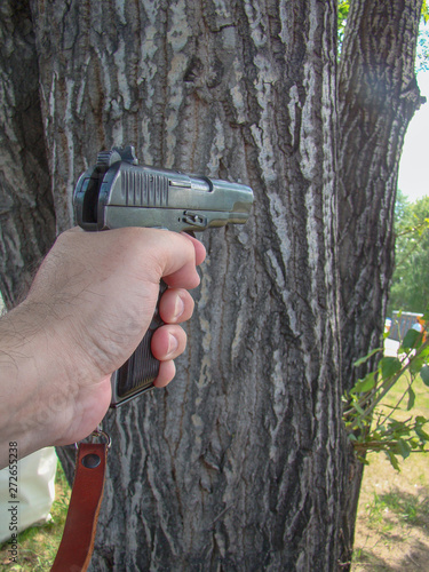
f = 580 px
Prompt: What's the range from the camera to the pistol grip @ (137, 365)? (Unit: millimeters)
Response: Roughly 315 millimeters.

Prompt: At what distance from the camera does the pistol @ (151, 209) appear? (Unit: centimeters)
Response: The camera is 30.2 centimeters from the pistol @ (151, 209).

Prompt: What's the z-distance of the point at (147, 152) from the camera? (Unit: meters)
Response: Maybe 0.346 meters.

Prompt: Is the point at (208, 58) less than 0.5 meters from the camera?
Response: Yes.

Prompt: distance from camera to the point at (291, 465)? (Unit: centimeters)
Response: Somewhere near 38.0 centimeters.

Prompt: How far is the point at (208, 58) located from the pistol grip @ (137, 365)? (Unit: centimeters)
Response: It's about 18.1 centimeters.

